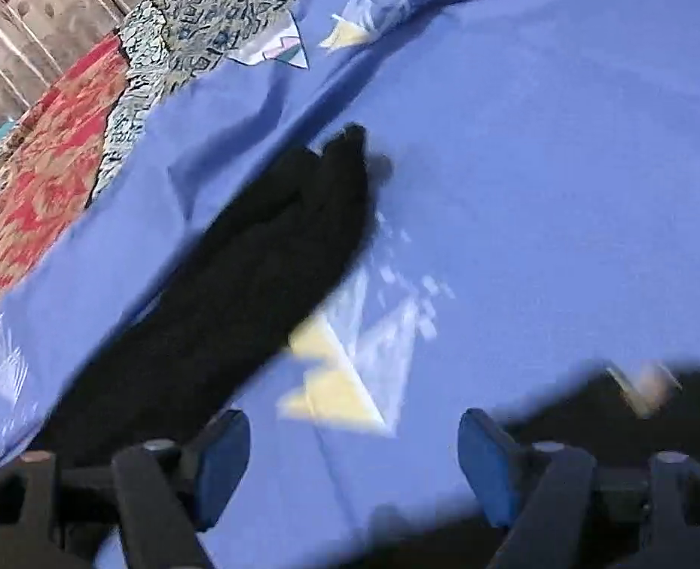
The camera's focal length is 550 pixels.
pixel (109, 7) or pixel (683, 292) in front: Pixel (683, 292).
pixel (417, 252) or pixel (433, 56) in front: Pixel (417, 252).
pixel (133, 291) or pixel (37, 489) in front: Pixel (37, 489).
